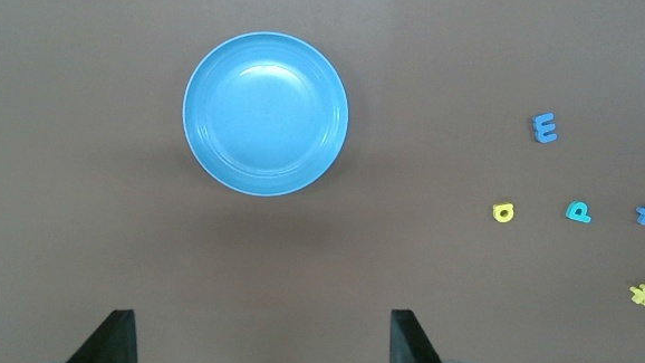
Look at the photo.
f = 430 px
<question>the depth at the blue plate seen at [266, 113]?</question>
<answer>21.0 inches</answer>
<question>how about the blue plate, up or down from the gripper axis in the gripper cam?</question>
<answer>up</answer>
